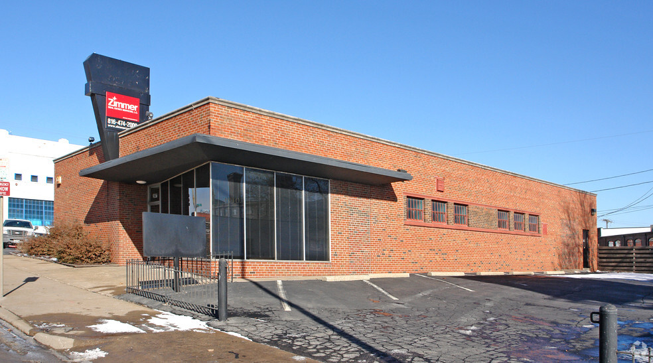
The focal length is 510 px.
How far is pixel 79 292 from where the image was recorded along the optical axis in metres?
12.2

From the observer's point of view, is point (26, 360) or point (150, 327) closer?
point (26, 360)

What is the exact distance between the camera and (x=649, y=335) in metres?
9.49

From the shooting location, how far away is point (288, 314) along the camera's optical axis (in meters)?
10.2

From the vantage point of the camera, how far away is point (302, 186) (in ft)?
53.4

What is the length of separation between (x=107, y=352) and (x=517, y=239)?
23.1m

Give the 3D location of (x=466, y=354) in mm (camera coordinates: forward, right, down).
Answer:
(7652, 2086, 2564)

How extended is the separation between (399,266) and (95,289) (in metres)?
10.7

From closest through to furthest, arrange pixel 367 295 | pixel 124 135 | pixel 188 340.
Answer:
pixel 188 340
pixel 367 295
pixel 124 135

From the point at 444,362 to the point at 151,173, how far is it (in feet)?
37.5

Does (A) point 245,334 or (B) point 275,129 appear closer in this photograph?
(A) point 245,334

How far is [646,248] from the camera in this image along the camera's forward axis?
3128 cm

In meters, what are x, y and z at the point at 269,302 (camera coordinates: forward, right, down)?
(11.05, -1.22, 2.61)

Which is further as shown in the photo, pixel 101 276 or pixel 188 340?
pixel 101 276

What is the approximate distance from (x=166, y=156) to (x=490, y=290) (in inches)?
410

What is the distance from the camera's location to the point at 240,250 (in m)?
14.3

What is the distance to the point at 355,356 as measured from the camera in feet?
24.2

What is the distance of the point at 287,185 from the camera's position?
52.0 feet

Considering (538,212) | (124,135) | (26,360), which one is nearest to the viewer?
(26,360)

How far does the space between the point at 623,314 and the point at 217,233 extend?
1023 centimetres

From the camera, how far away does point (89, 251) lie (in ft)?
56.6

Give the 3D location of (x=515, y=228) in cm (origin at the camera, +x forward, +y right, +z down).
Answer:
(2641, 972, 242)

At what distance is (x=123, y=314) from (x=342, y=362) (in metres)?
4.94
